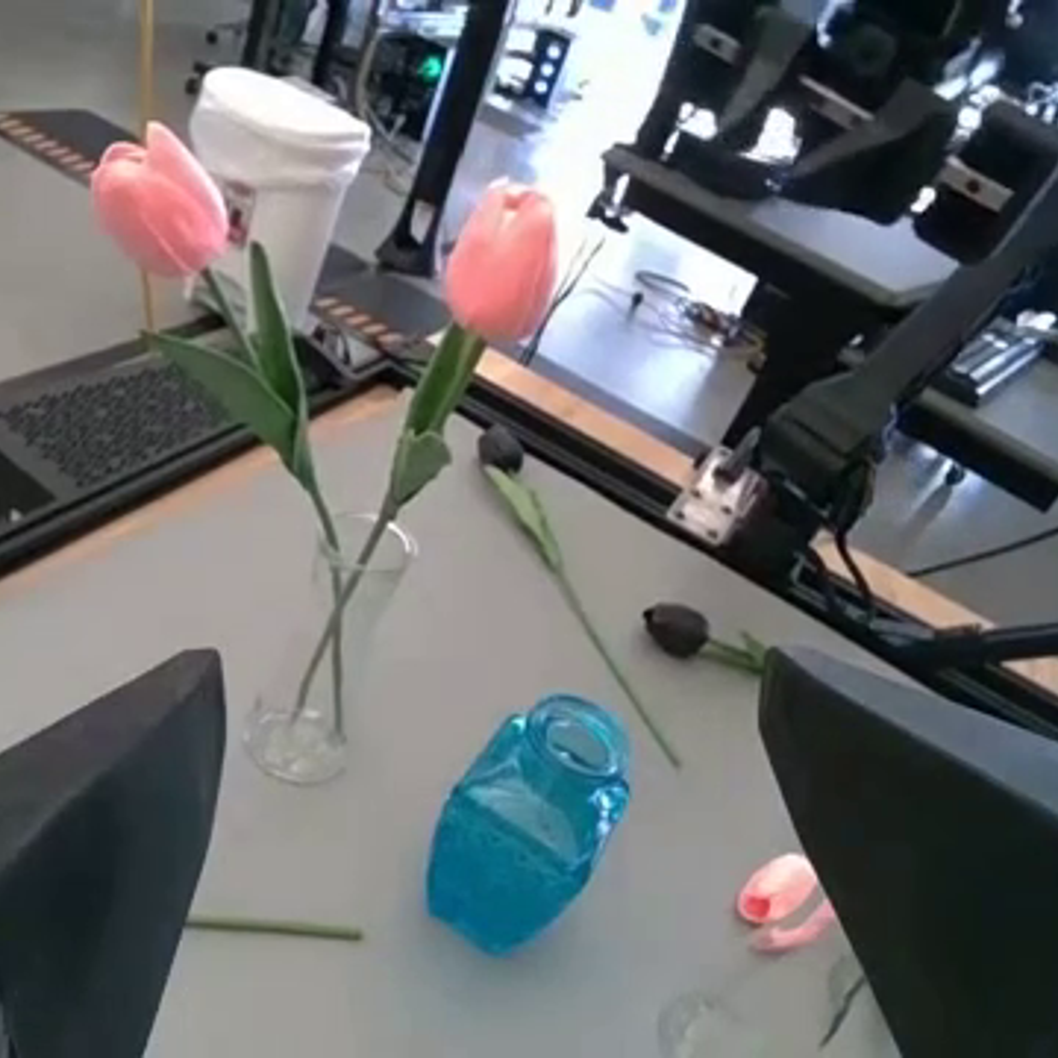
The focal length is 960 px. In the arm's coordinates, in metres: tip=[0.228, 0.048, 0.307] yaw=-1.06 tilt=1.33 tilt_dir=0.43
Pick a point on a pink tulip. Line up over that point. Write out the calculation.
Pink tulip: pixel (154, 192)
Going straight down, the gripper lands: below the image
Error right in the image ~ -0.080 m
Error up in the image ~ 0.207 m
Image right, in the arm's axes = (cos(yaw), sin(yaw)) = (cos(-1.06), sin(-1.06)) = (0.489, -0.872)
Image up, in the arm's axes = (-sin(yaw), cos(yaw)) = (0.872, 0.489)
Move = error right * image right + error up * image up = -0.080 * (0.489, -0.872) + 0.207 * (0.872, 0.489) = (0.141, 0.171) m
New position = tip + move = (0.228, 0.048) + (0.141, 0.171) = (0.369, 0.219) m
Distance to move = sqrt(0.141**2 + 0.171**2) = 0.222 m
Already lined up (within 0.02 m)? 0.222 >= 0.02, so no
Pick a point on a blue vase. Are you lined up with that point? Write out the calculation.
Blue vase: pixel (542, 794)
Going straight down, the gripper lands: below the image
Error right in the image ~ 0.118 m
Error up in the image ~ 0.185 m
Image right, in the arm's axes = (cos(yaw), sin(yaw)) = (cos(-1.06), sin(-1.06)) = (0.489, -0.872)
Image up, in the arm's axes = (-sin(yaw), cos(yaw)) = (0.872, 0.489)
Move = error right * image right + error up * image up = 0.118 * (0.489, -0.872) + 0.185 * (0.872, 0.489) = (0.219, -0.012) m
New position = tip + move = (0.228, 0.048) + (0.219, -0.012) = (0.447, 0.036) m
Distance to move = sqrt(0.219**2 + (-0.012)**2) = 0.219 m
Lined up (within 0.02 m)? 0.219 >= 0.02, so no
